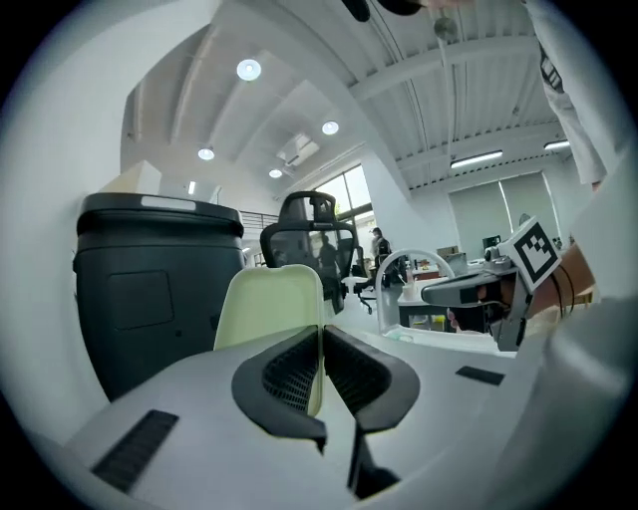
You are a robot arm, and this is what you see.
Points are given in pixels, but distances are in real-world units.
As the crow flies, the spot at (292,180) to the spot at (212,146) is 3.59 m.
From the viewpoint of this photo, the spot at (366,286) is 2.27 m away.
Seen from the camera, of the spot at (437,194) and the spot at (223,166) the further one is the spot at (223,166).
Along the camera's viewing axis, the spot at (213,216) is 0.35 m out.
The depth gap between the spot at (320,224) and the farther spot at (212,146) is 3.46 m.
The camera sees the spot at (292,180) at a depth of 6.49 m.
